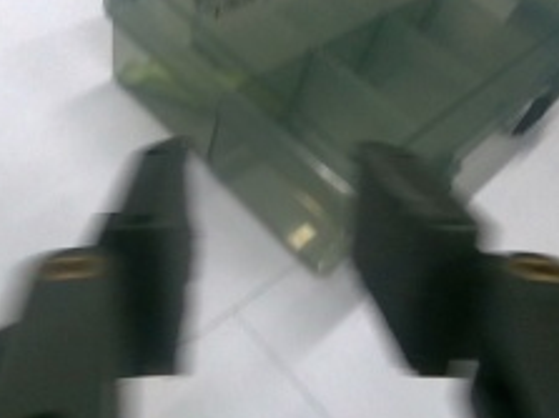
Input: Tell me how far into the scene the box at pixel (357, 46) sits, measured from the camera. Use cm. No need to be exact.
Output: Roughly 24 centimeters
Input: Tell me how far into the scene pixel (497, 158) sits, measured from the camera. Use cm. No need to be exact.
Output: Roughly 27 centimeters
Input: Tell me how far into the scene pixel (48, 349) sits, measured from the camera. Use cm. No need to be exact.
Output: Roughly 6 centimeters
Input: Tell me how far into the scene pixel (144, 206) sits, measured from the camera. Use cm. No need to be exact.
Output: Roughly 9 centimeters
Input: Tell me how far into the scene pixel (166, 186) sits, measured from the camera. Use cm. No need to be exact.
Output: Roughly 10 centimeters
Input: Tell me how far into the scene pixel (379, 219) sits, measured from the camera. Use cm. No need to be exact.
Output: Roughly 10 centimeters
